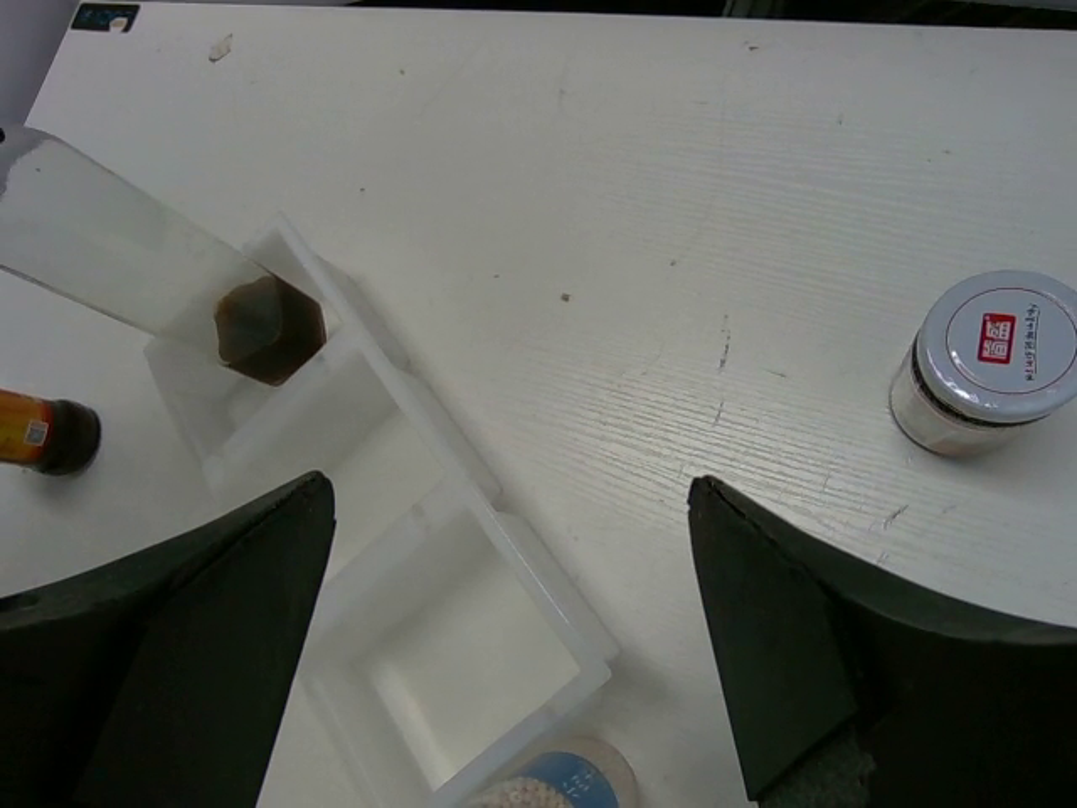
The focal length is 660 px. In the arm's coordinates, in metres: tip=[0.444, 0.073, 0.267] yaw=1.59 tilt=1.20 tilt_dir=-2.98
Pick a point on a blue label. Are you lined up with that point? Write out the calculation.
Blue label: pixel (566, 773)
Going straight down, the gripper lands at: (683, 562)
Offset right in the picture ≈ -0.050 m
Offset up in the picture ≈ -0.100 m
Picture right, in the arm's axes = (cos(yaw), sin(yaw)) = (cos(1.59), sin(1.59)) = (-0.019, 1.000)
Picture up, in the arm's axes = (-sin(yaw), cos(yaw)) = (-1.000, -0.019)
Move = offset right × picture right + offset up × picture up = -0.050 × (-0.019, 1.000) + (-0.100) × (-1.000, -0.019) = (0.101, -0.048) m
Target = tip + move = (0.444, 0.073) + (0.101, -0.048) = (0.545, 0.025) m
Distance to move = √(0.101² + (-0.048)²) = 0.112 m
Lined up (within 0.02 m)? 0.112 ≥ 0.02, so no
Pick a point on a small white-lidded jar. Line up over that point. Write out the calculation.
Small white-lidded jar: pixel (988, 369)
Going straight down, the gripper lands at: (683, 562)
Offset right in the picture ≈ 0.139 m
Offset up in the picture ≈ 0.065 m
Picture right, in the arm's axes = (cos(yaw), sin(yaw)) = (cos(1.59), sin(1.59)) = (-0.019, 1.000)
Picture up, in the arm's axes = (-sin(yaw), cos(yaw)) = (-1.000, -0.019)
Move = offset right × picture right + offset up × picture up = 0.139 × (-0.019, 1.000) + 0.065 × (-1.000, -0.019) = (-0.068, 0.138) m
Target = tip + move = (0.444, 0.073) + (-0.068, 0.138) = (0.376, 0.211) m
Distance to move = √((-0.068)² + 0.138²) = 0.154 m
Lined up to begin with (within 0.02 m)? 0.154 ≥ 0.02, so no
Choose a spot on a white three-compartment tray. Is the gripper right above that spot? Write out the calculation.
White three-compartment tray: pixel (455, 643)
Going straight down, the gripper lands at: (683, 562)
Offset right in the picture ≈ -0.143 m
Offset up in the picture ≈ -0.047 m
Picture right, in the arm's axes = (cos(yaw), sin(yaw)) = (cos(1.59), sin(1.59)) = (-0.019, 1.000)
Picture up, in the arm's axes = (-sin(yaw), cos(yaw)) = (-1.000, -0.019)
Move = offset right × picture right + offset up × picture up = -0.143 × (-0.019, 1.000) + (-0.047) × (-1.000, -0.019) = (0.050, -0.142) m
Target = tip + move = (0.444, 0.073) + (0.050, -0.142) = (0.494, -0.069) m
Distance to move = √(0.050² + (-0.142)²) = 0.151 m
Lined up (within 0.02 m)? 0.151 ≥ 0.02, so no
